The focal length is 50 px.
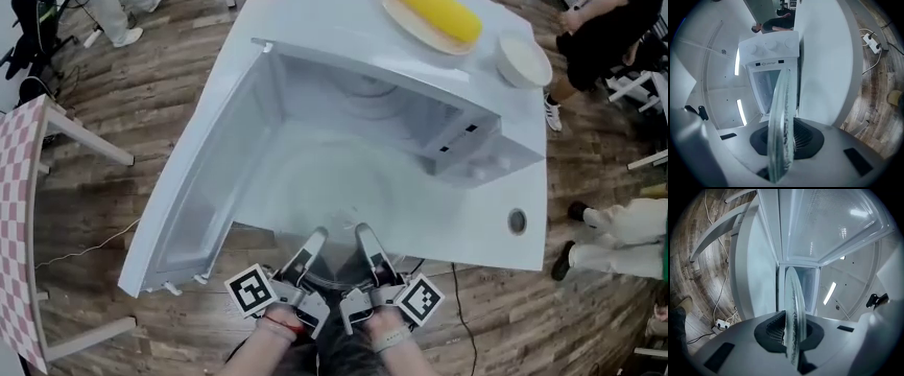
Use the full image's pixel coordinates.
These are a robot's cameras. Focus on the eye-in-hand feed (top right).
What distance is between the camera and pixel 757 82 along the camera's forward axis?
27.1 centimetres

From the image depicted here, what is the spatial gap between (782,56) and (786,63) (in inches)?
1.64

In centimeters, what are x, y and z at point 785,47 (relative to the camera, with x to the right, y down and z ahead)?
(-0.6, -14.6, 15.3)

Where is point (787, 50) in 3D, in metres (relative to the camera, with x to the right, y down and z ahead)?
(0.000, -0.140, 0.156)

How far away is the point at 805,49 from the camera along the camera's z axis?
0.482 ft

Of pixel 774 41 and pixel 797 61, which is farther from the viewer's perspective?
pixel 797 61

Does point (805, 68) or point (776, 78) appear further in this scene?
point (776, 78)

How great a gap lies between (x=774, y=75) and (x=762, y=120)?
0.375 m

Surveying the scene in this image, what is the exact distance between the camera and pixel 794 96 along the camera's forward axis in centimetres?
27.7

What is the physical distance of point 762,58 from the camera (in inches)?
6.67

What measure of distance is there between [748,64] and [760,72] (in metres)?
0.124

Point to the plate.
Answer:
(782, 120)

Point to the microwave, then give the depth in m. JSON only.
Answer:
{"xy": [768, 81], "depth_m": 0.464}

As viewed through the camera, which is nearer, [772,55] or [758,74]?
[772,55]

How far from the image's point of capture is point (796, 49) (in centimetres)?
15.4

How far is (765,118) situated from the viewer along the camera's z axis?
0.336m

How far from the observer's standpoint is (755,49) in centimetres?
14.9

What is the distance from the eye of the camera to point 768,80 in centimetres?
45.5
